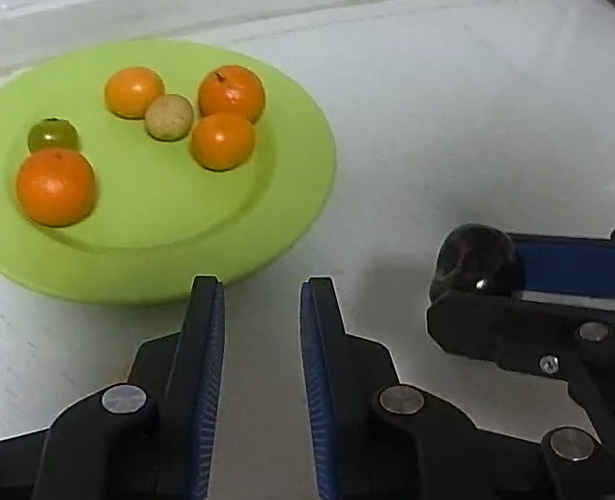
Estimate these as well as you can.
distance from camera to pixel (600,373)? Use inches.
It's about 4.1 in away.

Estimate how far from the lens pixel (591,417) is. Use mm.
102 mm or so.

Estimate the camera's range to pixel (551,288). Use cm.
Roughly 16.5 cm.

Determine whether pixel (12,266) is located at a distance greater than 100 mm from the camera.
yes

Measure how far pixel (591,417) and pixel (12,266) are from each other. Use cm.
I get 23.0 cm.

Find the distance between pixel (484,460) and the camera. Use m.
Around 0.069 m.

